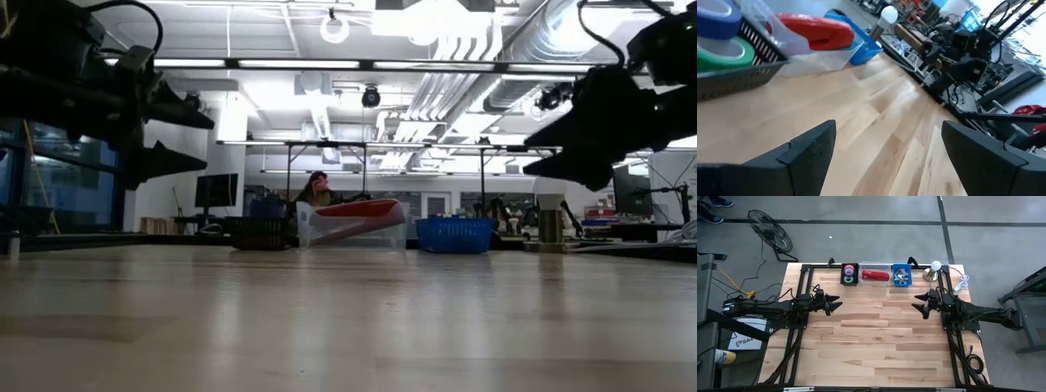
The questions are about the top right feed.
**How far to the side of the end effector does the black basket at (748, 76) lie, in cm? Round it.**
16 cm left

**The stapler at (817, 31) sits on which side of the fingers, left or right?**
left

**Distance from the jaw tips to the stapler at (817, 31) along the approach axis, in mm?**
253 mm

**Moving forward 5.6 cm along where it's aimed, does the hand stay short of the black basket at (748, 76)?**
yes

